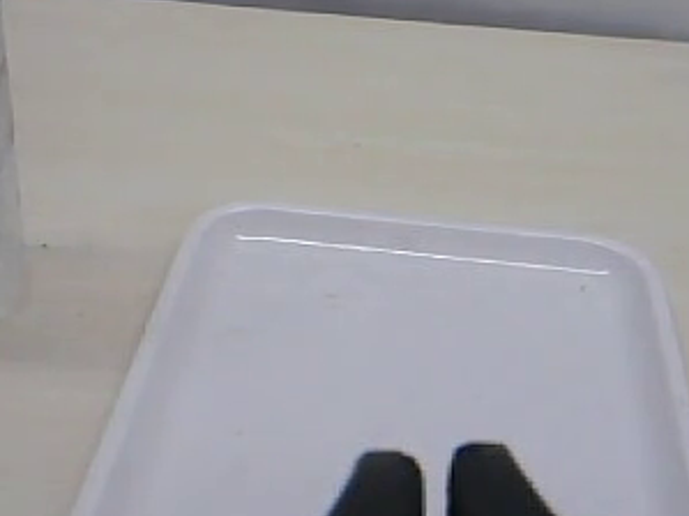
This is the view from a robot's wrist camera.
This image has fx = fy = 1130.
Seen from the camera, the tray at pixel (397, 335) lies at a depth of 44.5 cm.
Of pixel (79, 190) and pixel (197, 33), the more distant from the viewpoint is pixel (197, 33).
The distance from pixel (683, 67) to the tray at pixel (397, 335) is 33.4 cm.
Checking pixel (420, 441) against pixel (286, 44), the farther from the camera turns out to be pixel (286, 44).
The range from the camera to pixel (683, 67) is 68.2 cm.
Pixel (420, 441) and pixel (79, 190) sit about 21.3 cm from each other.
